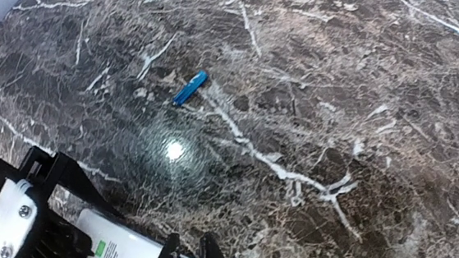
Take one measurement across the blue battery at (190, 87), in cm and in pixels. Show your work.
Real size ≈ 4.5 cm
Edge pixels: (174, 104), (205, 73)
Size in the image = √((205 - 174)² + (104 - 73)²) = 44 px
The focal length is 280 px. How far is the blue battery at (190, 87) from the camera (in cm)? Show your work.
Depth = focal length · real size / size in the image = 280 · 4.5 / 44 = 28.6 cm
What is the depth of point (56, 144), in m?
0.310
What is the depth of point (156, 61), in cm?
31.9
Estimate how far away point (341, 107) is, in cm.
22.9
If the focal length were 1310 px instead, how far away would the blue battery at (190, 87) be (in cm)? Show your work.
Depth = focal length · real size / size in the image = 1310 · 4.5 / 44 = 134.0 cm
